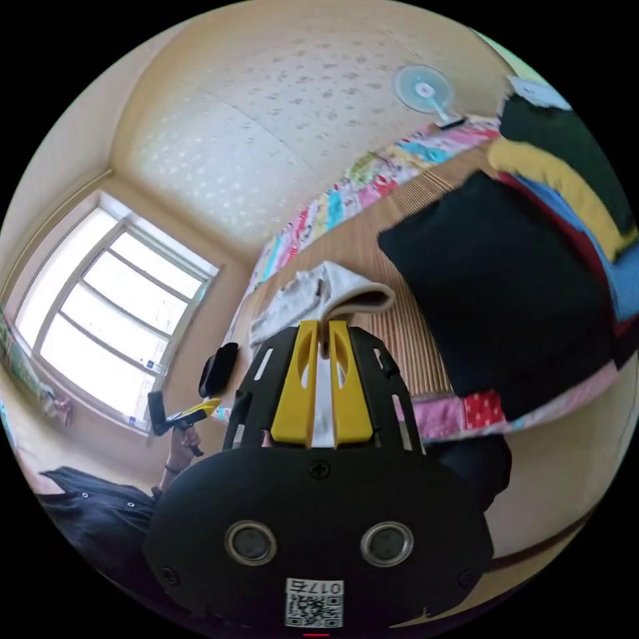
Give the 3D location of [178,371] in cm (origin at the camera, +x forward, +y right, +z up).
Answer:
(125.3, -115.0, -38.6)

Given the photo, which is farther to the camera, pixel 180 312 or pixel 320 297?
pixel 180 312

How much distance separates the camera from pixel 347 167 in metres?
1.11

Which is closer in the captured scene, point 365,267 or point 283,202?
point 365,267

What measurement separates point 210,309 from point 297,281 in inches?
50.03

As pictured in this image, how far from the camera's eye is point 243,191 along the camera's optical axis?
1337 mm

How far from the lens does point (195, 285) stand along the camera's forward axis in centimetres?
176.7

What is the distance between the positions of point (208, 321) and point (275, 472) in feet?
5.94

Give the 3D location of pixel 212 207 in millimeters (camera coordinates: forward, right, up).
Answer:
(1462, -1046, 1161)

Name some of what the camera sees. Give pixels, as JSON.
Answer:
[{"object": "black folded garment", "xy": [504, 287]}, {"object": "window", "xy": [99, 301]}]

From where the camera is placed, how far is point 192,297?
1698 mm

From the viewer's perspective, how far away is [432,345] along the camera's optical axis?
0.982 ft

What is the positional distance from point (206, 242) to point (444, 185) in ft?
7.05

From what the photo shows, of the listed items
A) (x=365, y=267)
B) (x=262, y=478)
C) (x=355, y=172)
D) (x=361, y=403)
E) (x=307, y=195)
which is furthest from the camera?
(x=307, y=195)

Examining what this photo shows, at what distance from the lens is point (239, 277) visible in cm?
188.8

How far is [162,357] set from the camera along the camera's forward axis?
4.309ft

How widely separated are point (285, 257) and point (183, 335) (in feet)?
3.67

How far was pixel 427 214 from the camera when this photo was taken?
10.19 inches
